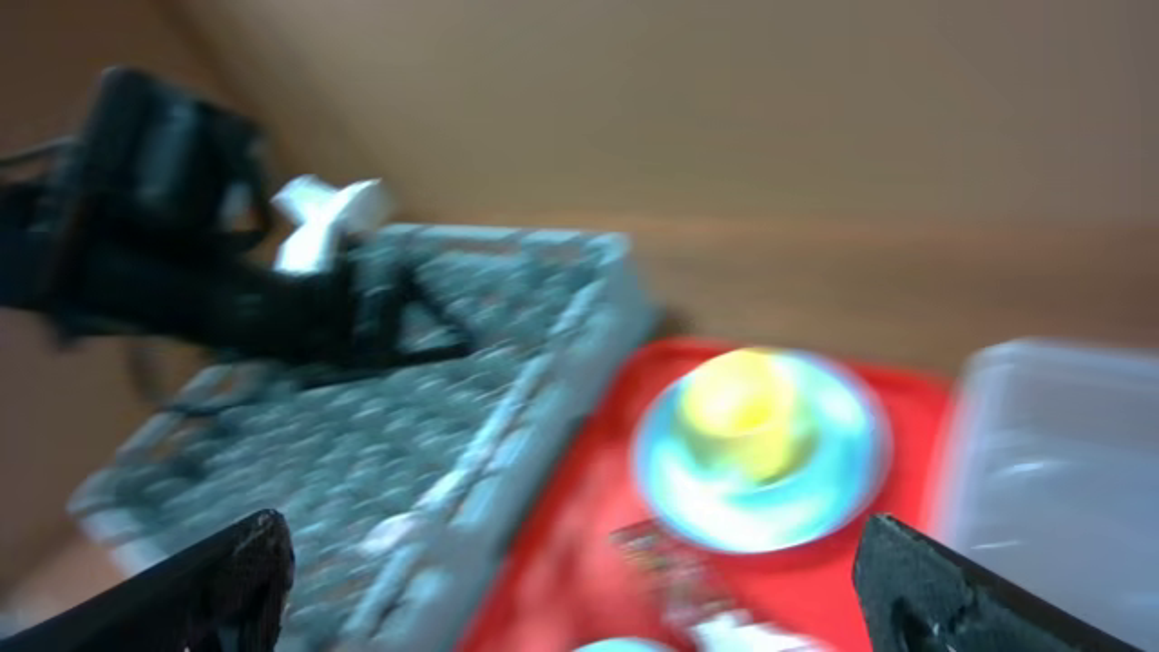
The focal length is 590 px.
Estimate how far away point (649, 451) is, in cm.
51.1
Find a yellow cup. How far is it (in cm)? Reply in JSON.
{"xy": [747, 424], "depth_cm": 41.7}
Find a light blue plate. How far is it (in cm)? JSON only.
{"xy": [766, 518], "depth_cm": 43.6}
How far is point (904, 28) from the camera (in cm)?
47.0
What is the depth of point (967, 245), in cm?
54.7
